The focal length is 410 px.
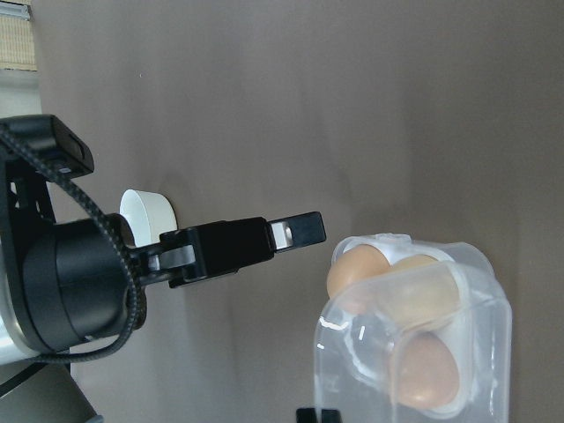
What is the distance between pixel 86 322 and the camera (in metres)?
0.218

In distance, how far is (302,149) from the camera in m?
0.365

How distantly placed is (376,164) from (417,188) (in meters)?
0.038

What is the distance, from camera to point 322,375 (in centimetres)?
20.0

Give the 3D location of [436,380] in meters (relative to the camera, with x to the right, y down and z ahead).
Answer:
(0.076, 0.084, 0.201)

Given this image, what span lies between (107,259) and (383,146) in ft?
0.654

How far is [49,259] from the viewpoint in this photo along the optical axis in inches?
8.46

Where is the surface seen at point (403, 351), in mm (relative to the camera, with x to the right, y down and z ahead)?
(57, 67, 193)

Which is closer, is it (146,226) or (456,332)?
(456,332)

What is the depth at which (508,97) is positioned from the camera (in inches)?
9.03

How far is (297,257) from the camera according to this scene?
15.27 inches

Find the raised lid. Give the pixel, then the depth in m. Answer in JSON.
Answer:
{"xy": [458, 300], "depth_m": 0.213}

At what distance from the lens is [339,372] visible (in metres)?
0.197

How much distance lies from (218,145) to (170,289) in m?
0.272

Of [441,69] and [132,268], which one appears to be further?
[441,69]

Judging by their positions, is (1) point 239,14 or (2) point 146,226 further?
(2) point 146,226

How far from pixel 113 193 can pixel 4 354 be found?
618mm

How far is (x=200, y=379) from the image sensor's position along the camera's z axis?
58.7 centimetres
